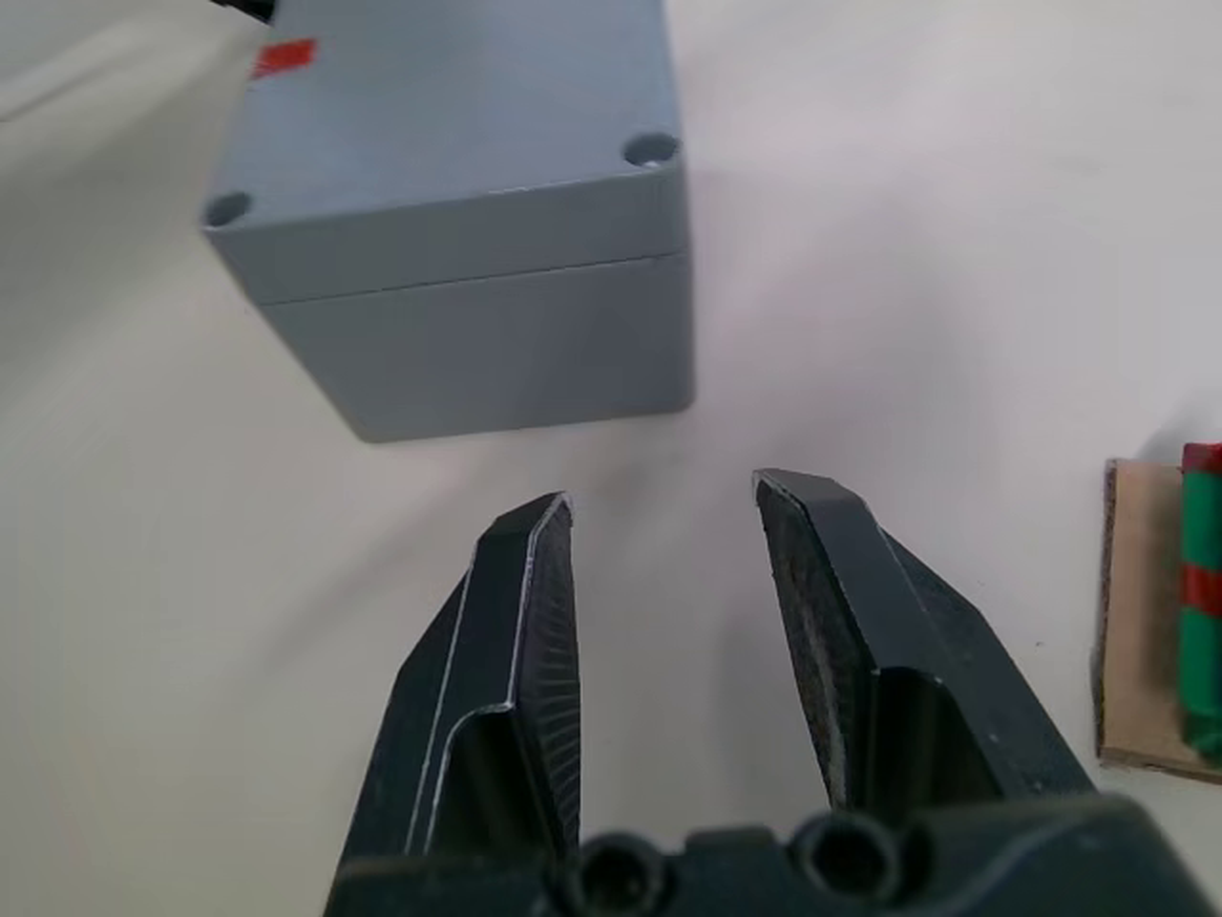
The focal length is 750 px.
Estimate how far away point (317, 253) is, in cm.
10.9
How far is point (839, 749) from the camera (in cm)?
6.9
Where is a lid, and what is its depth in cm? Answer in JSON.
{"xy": [449, 115], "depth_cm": 11.2}
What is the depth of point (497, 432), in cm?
14.5
